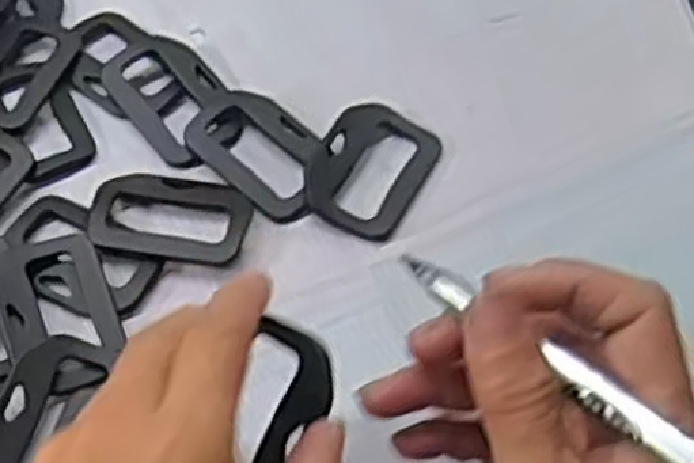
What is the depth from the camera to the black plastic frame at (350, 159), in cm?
40.0
